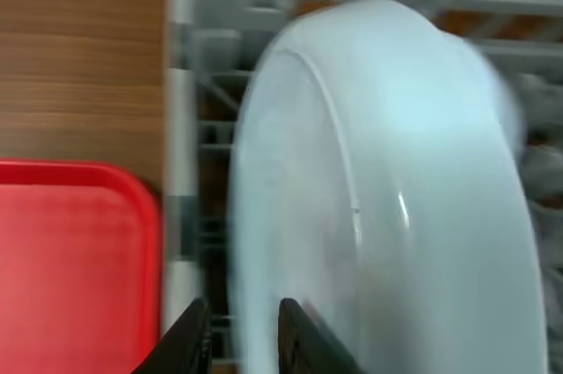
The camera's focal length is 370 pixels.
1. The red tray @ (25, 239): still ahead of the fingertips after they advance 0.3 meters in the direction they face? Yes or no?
No
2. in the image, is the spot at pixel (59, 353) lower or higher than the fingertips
Lower
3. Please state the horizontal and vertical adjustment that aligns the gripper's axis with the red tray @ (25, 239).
Left: 0.15 meters, down: 0.06 meters
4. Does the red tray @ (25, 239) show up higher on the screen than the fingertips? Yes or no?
Yes
